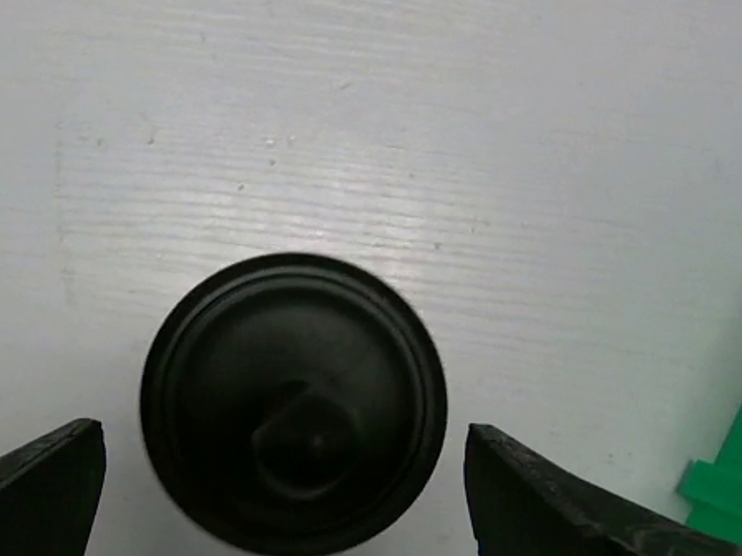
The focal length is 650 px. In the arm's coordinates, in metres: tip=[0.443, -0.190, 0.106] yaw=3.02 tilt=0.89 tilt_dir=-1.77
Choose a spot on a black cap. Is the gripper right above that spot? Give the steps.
Black cap: pixel (292, 389)
Going straight down, the gripper lands at: (281, 434)
Error right in the image: about 0.001 m
Error up in the image: about 0.012 m
Image right, in the arm's axes = (cos(yaw), sin(yaw)) = (cos(3.02), sin(3.02)) = (-0.993, 0.121)
Image up, in the arm's axes = (-sin(yaw), cos(yaw)) = (-0.121, -0.993)
Move = error right * image right + error up * image up = 0.001 * (-0.993, 0.121) + 0.012 * (-0.121, -0.993) = (-0.002, -0.012) m
Target = tip + move = (0.443, -0.190) + (-0.002, -0.012) = (0.441, -0.202) m
Distance to move = sqrt((-0.002)^2 + (-0.012)^2) = 0.012 m
Lined up (within 0.02 m)? 0.012 < 0.02, so yes
